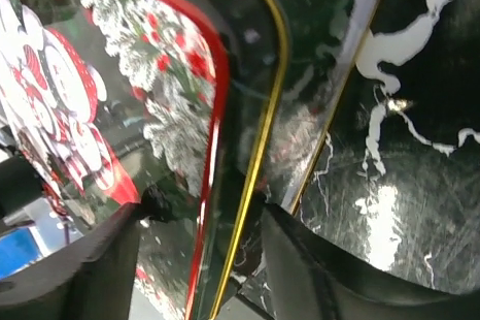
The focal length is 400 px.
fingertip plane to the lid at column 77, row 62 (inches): 1.0
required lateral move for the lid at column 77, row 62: left
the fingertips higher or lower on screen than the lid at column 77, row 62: lower
